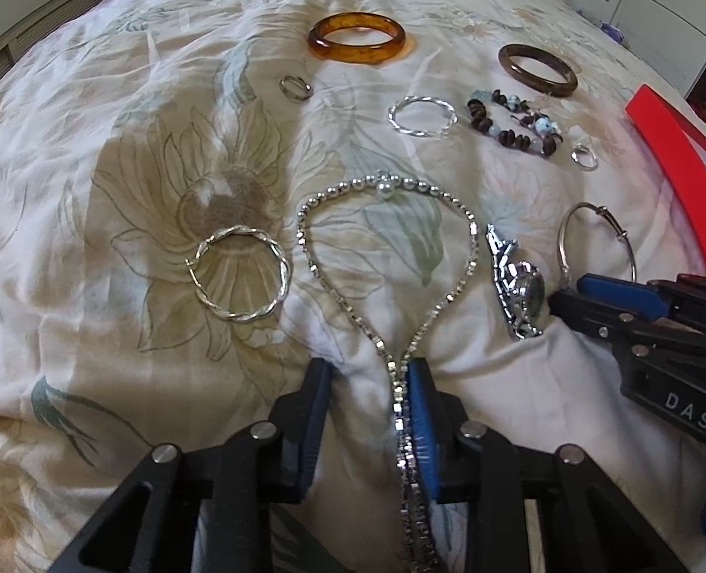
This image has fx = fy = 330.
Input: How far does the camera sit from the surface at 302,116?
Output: 0.165 m
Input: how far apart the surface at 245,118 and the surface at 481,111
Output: 0.141 m
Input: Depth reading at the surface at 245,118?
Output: 0.148 m
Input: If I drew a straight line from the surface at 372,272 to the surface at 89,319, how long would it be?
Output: 0.102 m
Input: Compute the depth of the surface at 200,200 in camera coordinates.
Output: 0.128 m
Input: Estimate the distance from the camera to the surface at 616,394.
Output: 0.107 m
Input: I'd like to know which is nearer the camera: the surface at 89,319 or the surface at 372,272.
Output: the surface at 89,319
